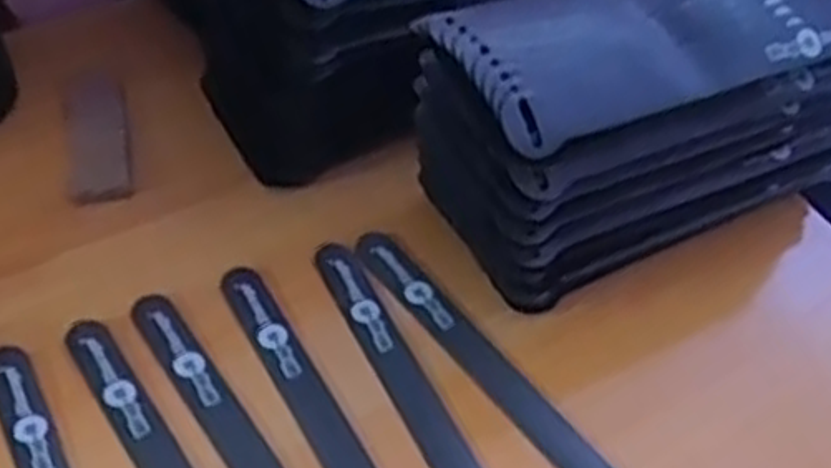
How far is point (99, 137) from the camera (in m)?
0.571
